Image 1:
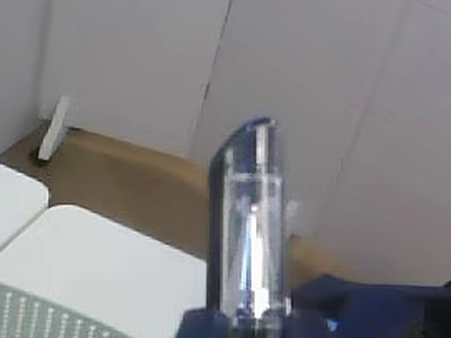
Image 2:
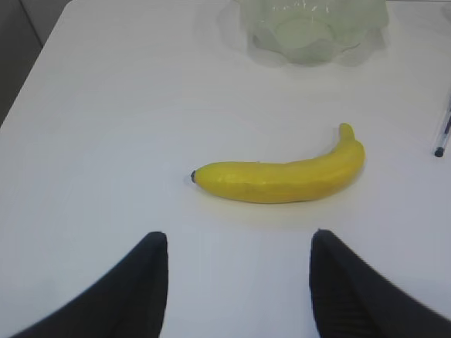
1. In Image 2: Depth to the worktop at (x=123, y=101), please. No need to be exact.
0.5 m
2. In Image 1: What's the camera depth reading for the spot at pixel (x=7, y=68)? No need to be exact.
2.0 m
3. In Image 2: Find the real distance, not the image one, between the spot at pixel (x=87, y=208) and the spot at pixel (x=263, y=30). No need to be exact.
0.3 m
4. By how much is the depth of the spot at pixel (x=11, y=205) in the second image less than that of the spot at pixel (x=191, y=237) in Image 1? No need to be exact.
1.7 m
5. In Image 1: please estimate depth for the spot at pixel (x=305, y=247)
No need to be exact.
2.1 m
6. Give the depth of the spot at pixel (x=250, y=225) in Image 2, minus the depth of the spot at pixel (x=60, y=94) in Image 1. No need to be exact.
-1.8 m
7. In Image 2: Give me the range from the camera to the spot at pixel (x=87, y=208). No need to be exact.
0.4 m
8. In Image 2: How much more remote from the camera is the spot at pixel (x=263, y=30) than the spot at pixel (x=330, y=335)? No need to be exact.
0.4 m
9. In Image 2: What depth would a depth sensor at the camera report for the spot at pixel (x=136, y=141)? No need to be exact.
0.4 m
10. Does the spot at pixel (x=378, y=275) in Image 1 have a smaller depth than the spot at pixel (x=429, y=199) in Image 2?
no
